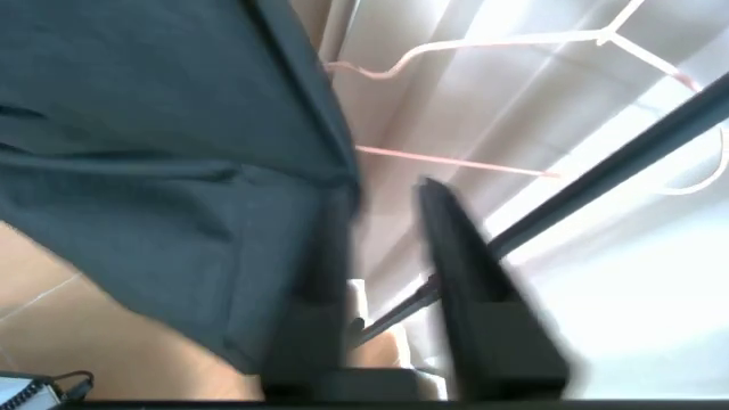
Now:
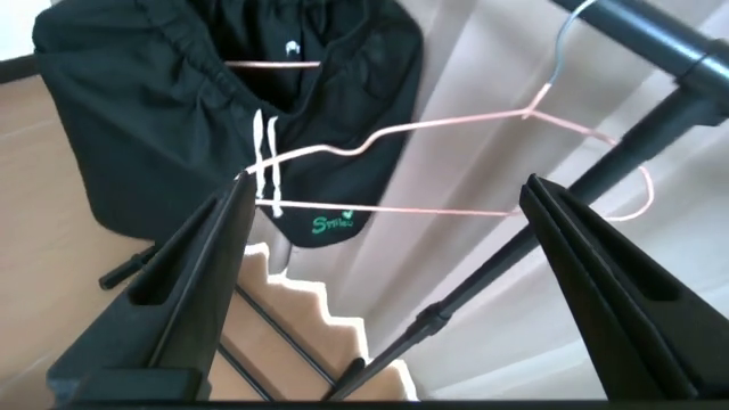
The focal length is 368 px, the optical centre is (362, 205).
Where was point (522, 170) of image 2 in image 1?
[557, 128]
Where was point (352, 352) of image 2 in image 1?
[353, 312]
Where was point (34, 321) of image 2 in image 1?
[37, 259]
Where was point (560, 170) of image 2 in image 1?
[603, 129]
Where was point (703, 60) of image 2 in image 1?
out of view
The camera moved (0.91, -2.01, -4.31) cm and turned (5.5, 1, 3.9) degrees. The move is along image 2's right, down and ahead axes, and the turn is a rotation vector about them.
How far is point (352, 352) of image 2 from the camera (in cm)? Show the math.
Match in image 1: (353, 312)
Lens distortion: small
Without the rotation = (353, 312) rotated by (-5.5, -1, -3.9) degrees = (355, 352)
Disparity in x = 355 − 352 = 3 px, too small to triangulate
Depth ≈ 127.5 cm
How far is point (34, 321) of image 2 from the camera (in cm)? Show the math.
Match in image 1: (37, 259)
Lens distortion: small
Without the rotation = (37, 259) rotated by (-5.5, -1, -3.9) degrees = (24, 320)
Disparity in x = 24 − 34 = -10 px
Pixels from centre = 24 − 362 = -338 px
Depth = (focal length × move right − pixels from centre × move ahead) ÷ disparity = (368 × 0.91 − (-338) × (-4.31)) ÷ (-10) = (334.88 − 1456.78) ÷ (-10) = -1121.9 ÷ (-10) = 112.2 cm
